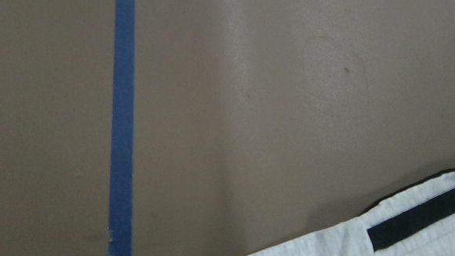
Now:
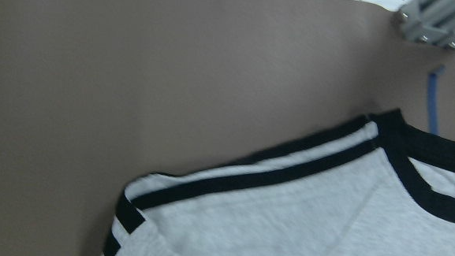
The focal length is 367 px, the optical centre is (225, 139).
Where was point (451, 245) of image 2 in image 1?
out of view
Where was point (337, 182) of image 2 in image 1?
out of view
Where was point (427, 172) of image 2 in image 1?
out of view
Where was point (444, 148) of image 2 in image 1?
out of view
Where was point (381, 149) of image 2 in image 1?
out of view
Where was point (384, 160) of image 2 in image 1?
out of view
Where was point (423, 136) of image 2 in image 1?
out of view
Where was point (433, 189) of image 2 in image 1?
out of view
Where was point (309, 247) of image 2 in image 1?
out of view
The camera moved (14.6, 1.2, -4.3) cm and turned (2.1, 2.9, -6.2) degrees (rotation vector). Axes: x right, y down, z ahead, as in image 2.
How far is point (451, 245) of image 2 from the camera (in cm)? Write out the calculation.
In image 1: out of view, so can't triangulate
Depth ≈ 29.5 cm
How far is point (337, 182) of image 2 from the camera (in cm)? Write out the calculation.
In image 1: out of view, so can't triangulate
Depth ≈ 28.4 cm
